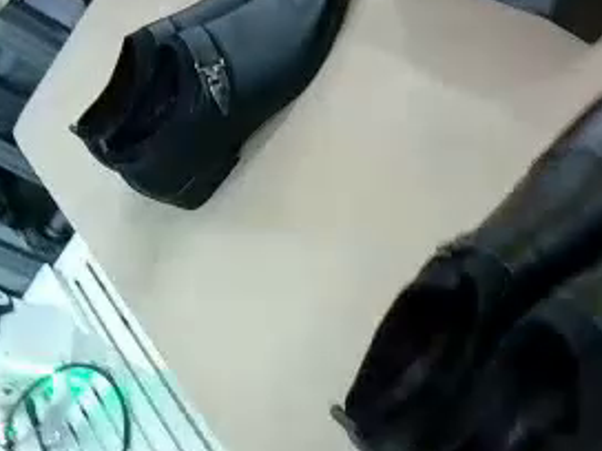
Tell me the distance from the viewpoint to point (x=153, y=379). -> 34.5 inches
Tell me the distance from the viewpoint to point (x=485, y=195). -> 20.7 inches
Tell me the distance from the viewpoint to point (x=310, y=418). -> 21.4 inches
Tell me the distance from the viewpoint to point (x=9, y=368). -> 36.0 inches
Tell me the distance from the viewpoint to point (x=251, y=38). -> 26.1 inches
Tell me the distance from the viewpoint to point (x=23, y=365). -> 36.5 inches
